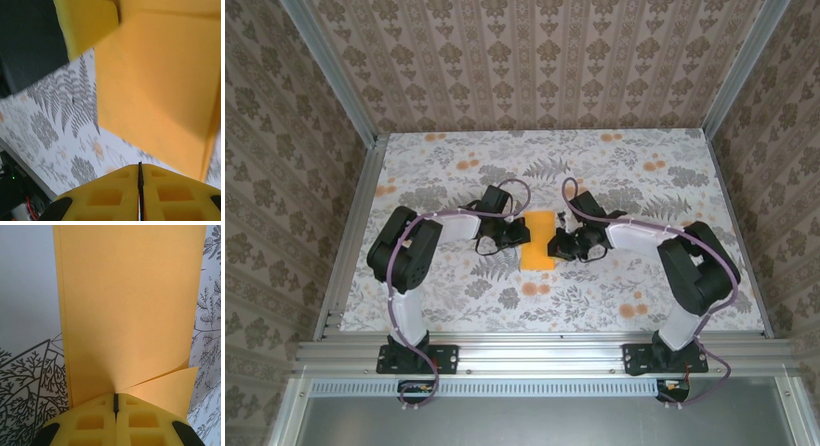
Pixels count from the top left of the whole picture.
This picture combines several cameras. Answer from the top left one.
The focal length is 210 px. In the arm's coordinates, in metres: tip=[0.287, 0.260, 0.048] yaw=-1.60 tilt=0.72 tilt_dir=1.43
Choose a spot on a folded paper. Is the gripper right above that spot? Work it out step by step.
Folded paper: pixel (163, 79)
Spot straight below the gripper: (180, 138)
Offset right in the image ≈ -0.014 m
Offset up in the image ≈ 0.033 m
Image right, in the arm's axes = (cos(yaw), sin(yaw)) = (cos(-1.60), sin(-1.60)) = (-0.029, -1.000)
Image up, in the arm's axes = (-sin(yaw), cos(yaw)) = (1.000, -0.029)
Move = offset right * image right + offset up * image up = -0.014 * (-0.029, -1.000) + 0.033 * (1.000, -0.029) = (0.033, 0.013) m
New position = tip + move = (0.287, 0.260) + (0.033, 0.013) = (0.320, 0.273) m
Distance to move = sqrt(0.033^2 + 0.013^2) = 0.035 m
Lined up (within 0.02 m)? 0.035 >= 0.02, so no
